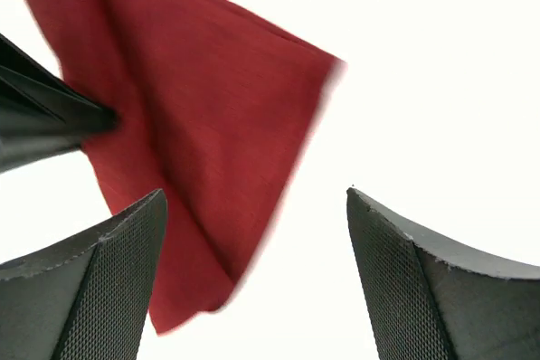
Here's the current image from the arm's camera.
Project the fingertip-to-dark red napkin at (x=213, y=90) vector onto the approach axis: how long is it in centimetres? 8 cm
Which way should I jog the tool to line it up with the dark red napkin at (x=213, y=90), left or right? Left
